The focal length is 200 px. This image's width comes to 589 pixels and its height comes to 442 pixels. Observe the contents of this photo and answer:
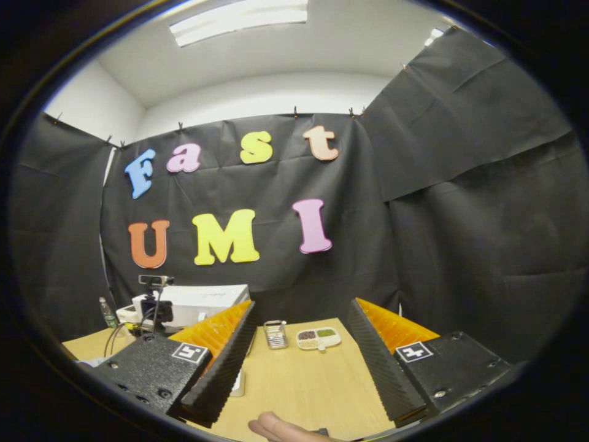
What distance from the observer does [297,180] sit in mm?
1097

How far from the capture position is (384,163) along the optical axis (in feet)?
3.301

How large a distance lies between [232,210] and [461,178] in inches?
43.25

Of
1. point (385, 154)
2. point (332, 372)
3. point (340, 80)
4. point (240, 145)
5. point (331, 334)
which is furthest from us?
point (340, 80)

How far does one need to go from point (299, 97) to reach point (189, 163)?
1.120 metres

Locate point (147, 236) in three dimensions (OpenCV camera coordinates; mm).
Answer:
(-867, 99, 931)

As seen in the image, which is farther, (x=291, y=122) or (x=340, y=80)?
(x=340, y=80)

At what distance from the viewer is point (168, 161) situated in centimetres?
103.7

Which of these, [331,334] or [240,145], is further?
[240,145]

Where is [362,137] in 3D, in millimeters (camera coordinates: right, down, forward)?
(448, -631, 1159)

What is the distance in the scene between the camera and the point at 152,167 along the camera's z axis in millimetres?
1019

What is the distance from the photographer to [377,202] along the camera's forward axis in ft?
3.470

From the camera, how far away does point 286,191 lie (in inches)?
42.87

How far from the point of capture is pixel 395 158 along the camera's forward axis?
2.948 ft

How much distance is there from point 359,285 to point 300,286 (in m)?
0.325

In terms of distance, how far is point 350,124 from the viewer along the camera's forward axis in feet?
3.906

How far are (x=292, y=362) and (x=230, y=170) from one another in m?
1.124

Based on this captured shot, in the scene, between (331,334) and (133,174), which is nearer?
(331,334)

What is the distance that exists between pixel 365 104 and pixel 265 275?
1655mm

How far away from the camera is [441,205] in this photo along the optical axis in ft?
2.090

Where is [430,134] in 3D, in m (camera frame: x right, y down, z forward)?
(0.575, -0.422, 0.620)

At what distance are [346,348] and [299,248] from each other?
60.7 cm

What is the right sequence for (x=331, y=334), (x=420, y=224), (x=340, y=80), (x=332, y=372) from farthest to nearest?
(x=340, y=80)
(x=420, y=224)
(x=331, y=334)
(x=332, y=372)
